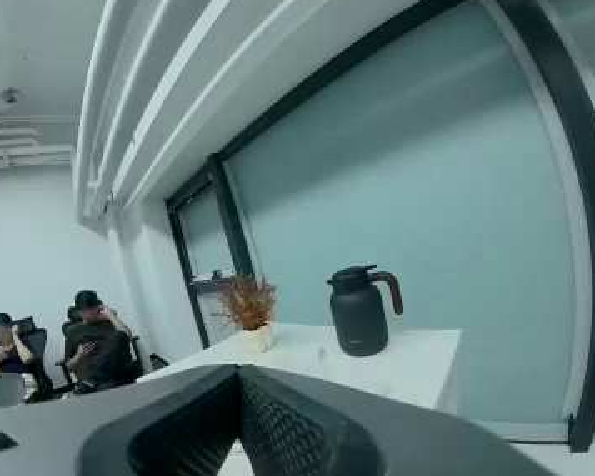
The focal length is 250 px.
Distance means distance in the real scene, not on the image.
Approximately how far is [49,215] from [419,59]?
3.59m

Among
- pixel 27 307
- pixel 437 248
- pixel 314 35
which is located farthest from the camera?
pixel 27 307

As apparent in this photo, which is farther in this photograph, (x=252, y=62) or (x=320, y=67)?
(x=320, y=67)

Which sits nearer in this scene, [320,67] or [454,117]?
[454,117]

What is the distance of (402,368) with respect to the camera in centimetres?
52.4

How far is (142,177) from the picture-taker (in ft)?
6.47

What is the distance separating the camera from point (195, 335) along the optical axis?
89.07 inches

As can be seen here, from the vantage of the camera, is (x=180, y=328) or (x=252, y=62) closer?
(x=252, y=62)

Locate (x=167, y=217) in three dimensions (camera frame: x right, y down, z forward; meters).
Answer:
(-1.249, -0.210, 2.218)

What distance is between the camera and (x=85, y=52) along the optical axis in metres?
1.47

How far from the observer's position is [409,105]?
905 millimetres

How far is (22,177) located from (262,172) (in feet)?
9.91

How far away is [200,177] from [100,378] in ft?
5.04

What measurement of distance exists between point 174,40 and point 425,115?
102.3 centimetres

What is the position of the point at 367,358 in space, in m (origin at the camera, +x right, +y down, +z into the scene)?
(0.185, 0.302, 0.610)

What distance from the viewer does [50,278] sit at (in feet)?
6.50

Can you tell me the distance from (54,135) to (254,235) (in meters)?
2.86

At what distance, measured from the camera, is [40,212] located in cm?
198.8

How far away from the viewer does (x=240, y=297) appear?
77.8cm

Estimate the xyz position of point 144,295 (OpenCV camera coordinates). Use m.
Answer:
(-1.755, 0.679, 2.522)

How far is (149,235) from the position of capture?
6.789ft

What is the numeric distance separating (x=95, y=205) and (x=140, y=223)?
0.68m

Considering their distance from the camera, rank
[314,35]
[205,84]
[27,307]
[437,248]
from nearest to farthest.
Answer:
1. [314,35]
2. [437,248]
3. [205,84]
4. [27,307]
